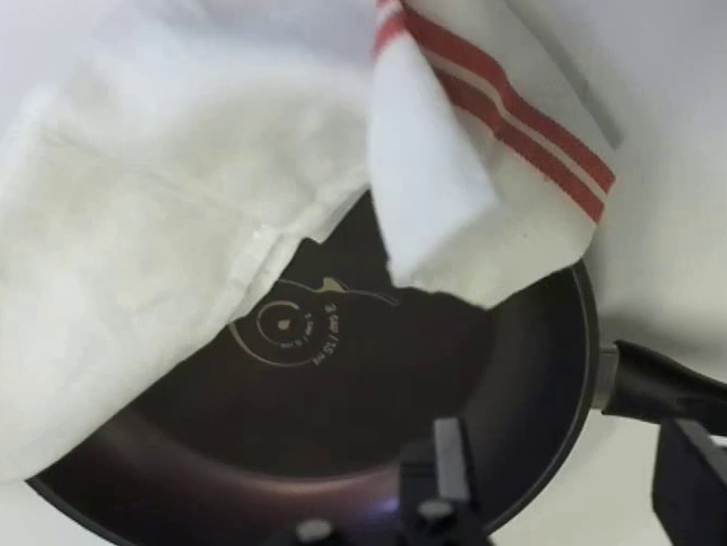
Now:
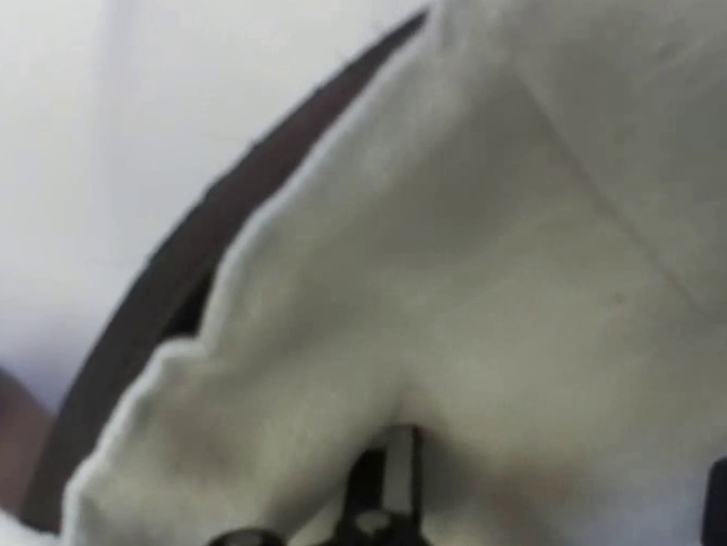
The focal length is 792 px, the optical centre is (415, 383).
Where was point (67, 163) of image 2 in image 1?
out of view
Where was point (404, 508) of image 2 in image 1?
on the gripper
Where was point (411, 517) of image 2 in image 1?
on the gripper
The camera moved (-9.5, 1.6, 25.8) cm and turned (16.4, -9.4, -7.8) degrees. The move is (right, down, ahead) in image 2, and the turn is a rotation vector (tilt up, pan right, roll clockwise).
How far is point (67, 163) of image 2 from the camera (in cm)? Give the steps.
Match in image 1: out of view, so can't triangulate
Depth: about 16.8 cm
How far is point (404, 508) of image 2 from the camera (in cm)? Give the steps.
Match in image 1: it moves with the camera, so can't triangulate
Depth: about 13.0 cm
